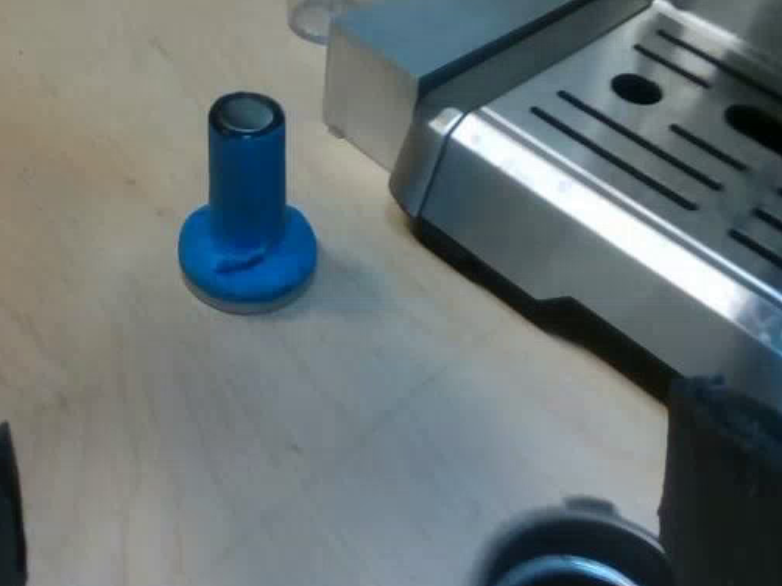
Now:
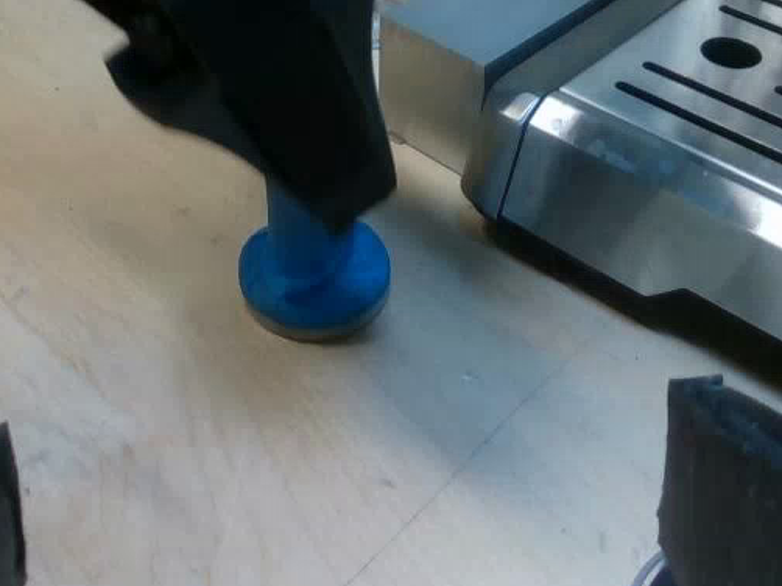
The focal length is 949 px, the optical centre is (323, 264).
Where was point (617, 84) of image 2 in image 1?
[532, 109]
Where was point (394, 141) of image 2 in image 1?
[334, 135]
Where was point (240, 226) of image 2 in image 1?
[183, 202]
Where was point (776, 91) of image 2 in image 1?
[671, 128]
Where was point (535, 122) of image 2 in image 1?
[456, 135]
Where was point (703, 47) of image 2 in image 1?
[613, 82]
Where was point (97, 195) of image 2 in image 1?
[52, 160]
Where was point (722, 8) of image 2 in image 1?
[636, 47]
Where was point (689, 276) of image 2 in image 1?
[576, 287]
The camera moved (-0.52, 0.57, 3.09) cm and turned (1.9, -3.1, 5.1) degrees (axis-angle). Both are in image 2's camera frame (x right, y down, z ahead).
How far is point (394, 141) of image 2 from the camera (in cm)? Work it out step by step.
Same point in image 1: (334, 135)
Lens distortion: small
Corrected for the turn = (334, 135) rotated by (-1.9, 3.1, -5.1) degrees = (375, 164)
Disparity in y = 164 - 141 = 23 px
Pixels from centre = 164 - 264 = -100 px
Depth = (focal length * move down - pixels from centre * move ahead) / disparity = (949 * 0.57 - (-100) * 3.09) / 23 = (540.93 - (-309)) / 23 = 849.93 / 23 = 37.0 cm
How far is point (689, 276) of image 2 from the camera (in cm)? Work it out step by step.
Same point in image 1: (576, 287)
Lens distortion: small
Corrected for the turn = (576, 287) rotated by (-1.9, 3.1, -5.1) degrees = (635, 294)
Disparity in x = 635 - 689 = -54 px
Pixels from centre = 635 - 323 = 312 px
Depth = (focal length * move right - pixels from centre * move ahead) / disparity = (949 * (-0.52) - 312 * 3.09) / (-54) = (-493.48 - 964.08) / (-54) = -1457.56 / (-54) = 27.0 cm
